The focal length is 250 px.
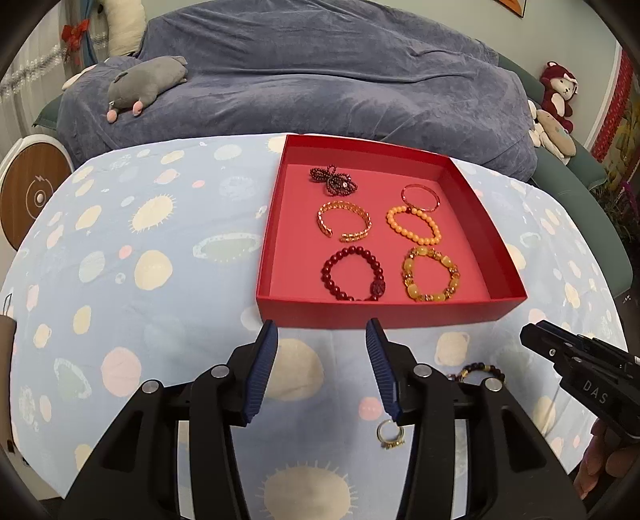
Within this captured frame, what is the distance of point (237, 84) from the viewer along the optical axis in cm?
76.9

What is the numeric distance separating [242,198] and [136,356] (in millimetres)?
210

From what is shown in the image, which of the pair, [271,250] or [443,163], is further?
[443,163]

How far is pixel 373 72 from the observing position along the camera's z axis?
0.884m

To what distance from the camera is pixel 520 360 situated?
0.598 ft

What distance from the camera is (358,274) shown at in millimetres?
229

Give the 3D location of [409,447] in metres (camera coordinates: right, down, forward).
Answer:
(0.068, 0.142, 0.138)

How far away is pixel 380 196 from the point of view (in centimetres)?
30.5

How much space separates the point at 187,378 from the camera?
0.507ft

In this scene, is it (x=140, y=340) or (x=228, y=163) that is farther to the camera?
(x=228, y=163)

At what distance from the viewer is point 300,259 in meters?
0.232

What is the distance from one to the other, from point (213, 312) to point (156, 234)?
0.128 metres

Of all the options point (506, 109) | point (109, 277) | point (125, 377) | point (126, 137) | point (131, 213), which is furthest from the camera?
point (506, 109)

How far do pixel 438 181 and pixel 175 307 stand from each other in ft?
1.272

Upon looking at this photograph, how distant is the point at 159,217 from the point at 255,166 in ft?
0.494

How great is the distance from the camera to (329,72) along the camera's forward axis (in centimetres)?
88.0

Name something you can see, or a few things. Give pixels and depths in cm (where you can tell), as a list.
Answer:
- dark red bead bracelet (352, 274)
- grey plush toy (148, 82): 57.8 cm
- small gold ring (390, 434)
- blue-covered sofa (320, 80): 78.8 cm
- red tray (380, 314)

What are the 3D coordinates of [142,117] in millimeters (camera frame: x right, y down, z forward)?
(-657, -526, 612)
